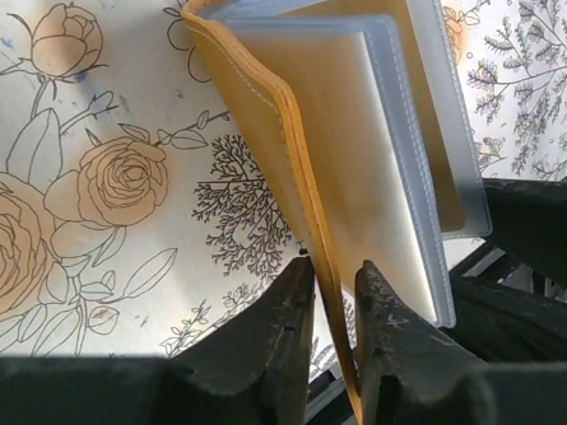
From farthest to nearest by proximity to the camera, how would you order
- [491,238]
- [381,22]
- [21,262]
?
[491,238] > [21,262] > [381,22]

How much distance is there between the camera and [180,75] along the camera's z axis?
161 millimetres

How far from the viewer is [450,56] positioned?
0.14 metres

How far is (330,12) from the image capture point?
0.14m

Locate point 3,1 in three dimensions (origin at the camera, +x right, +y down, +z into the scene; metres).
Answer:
(-0.064, -0.048, 0.131)

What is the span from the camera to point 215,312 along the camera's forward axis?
0.19 meters

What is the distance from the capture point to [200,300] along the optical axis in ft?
0.61

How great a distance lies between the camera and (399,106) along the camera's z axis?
122mm

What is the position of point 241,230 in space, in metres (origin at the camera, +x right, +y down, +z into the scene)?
(-0.014, 0.006, 0.189)

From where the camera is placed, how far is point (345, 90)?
122 mm

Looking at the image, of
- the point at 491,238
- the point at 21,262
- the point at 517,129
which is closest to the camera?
the point at 21,262

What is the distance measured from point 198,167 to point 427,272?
0.252 feet

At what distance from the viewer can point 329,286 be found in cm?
11.6

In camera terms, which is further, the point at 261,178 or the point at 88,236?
the point at 261,178

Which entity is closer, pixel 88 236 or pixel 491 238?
pixel 88 236

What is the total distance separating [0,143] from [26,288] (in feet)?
0.13

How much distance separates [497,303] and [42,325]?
124 millimetres

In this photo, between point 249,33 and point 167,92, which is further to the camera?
point 167,92

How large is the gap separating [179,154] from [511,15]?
182 millimetres

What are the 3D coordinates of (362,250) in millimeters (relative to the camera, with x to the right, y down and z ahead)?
(21, 10, 146)

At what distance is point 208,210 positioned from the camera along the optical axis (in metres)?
0.18

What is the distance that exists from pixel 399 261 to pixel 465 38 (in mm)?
139

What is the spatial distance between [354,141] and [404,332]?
53 mm
